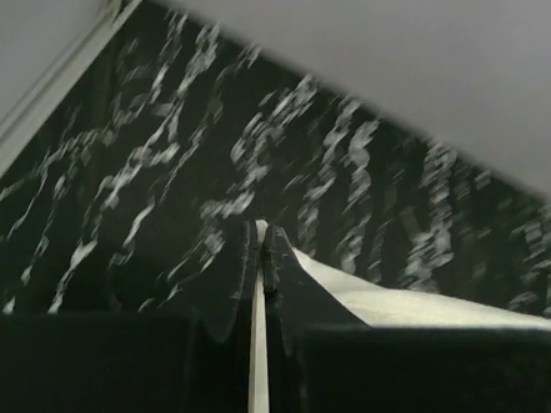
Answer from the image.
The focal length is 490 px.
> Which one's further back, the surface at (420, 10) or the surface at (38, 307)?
The farther one is the surface at (420, 10).
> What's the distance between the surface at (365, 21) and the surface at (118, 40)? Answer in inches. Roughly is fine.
It's about 13 inches.
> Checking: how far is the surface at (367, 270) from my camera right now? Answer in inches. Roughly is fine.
About 24 inches.
